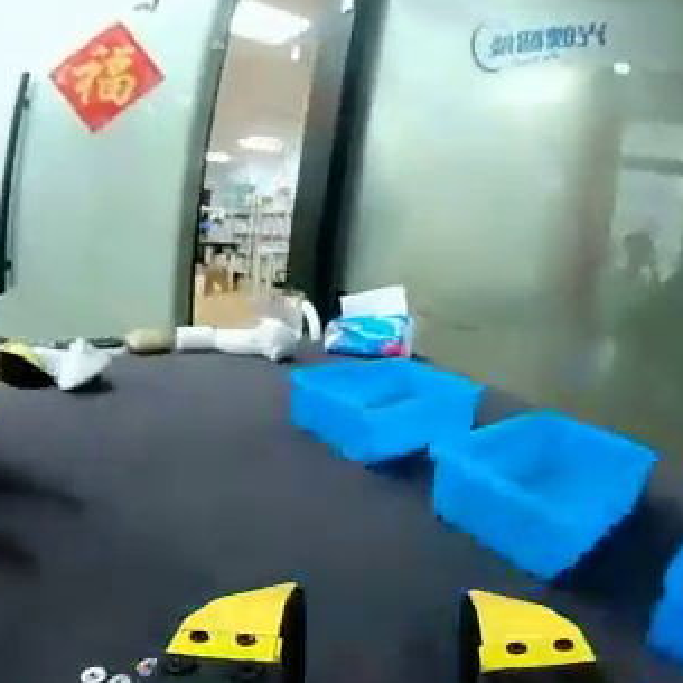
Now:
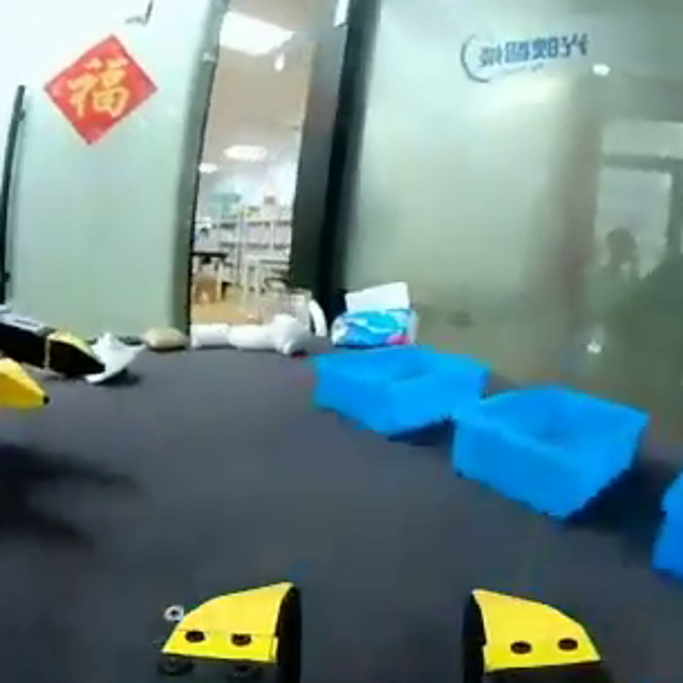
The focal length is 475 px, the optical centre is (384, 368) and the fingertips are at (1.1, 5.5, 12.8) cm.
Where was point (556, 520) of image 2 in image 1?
[542, 581]
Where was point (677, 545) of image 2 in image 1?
[676, 623]
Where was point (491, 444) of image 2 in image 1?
[475, 489]
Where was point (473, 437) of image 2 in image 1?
[455, 478]
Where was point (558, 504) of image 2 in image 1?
[546, 563]
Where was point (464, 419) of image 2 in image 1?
[446, 456]
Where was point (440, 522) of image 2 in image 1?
[419, 563]
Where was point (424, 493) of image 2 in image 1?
[402, 533]
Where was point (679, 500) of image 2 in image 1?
[682, 576]
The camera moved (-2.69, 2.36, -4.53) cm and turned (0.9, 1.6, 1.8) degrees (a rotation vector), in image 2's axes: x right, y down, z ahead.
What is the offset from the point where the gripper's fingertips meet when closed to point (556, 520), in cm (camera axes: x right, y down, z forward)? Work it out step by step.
Same point in image 1: (542, 581)
Lens distortion: too large to triangulate
Depth ≈ 30.8 cm
Right of the camera ≈ 12.1 cm
Down from the camera ≈ 10.8 cm
Offset = (right, down, depth) - fingertips = (12.1, 10.8, 30.8) - (1.1, 5.5, 12.8) = (11.0, 5.3, 18.0) cm
Would the fingertips close on that exact spot? no
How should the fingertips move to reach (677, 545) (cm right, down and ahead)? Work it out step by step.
Same point in image 1: (676, 623)
Lens distortion: too large to triangulate
Depth ≈ 23.6 cm
Right of the camera ≈ 17.9 cm
Down from the camera ≈ 10.9 cm
Offset = (right, down, depth) - fingertips = (17.9, 10.9, 23.6) - (1.1, 5.5, 12.8) = (16.8, 5.4, 10.8) cm
Would the fingertips close on that exact spot? no
